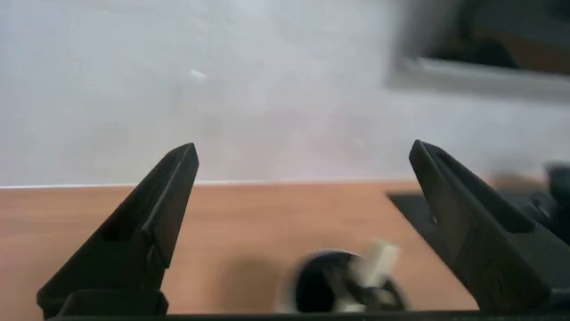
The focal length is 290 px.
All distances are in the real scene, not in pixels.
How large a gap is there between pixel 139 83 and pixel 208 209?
31.8 centimetres

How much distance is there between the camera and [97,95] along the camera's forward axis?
60.0cm

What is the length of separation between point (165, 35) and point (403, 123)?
68.8 cm

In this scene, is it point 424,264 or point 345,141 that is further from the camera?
point 345,141

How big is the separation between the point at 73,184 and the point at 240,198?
1.313 feet

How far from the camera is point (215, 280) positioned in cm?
53.1

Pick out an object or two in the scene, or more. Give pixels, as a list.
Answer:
- holder [343, 285]

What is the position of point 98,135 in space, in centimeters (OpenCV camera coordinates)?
(-41.5, -6.6, 64.8)

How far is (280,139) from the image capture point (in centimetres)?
78.4

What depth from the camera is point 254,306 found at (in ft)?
1.634

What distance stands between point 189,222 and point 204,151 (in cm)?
18.5

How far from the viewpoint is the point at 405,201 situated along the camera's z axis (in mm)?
913

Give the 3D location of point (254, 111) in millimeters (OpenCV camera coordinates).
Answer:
(-70, -132, 716)

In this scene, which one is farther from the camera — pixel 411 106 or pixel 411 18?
pixel 411 106

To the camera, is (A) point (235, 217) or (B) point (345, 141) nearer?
(A) point (235, 217)

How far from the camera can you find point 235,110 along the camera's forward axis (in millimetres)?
700

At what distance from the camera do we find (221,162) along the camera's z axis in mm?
780

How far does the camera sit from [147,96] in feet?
2.061
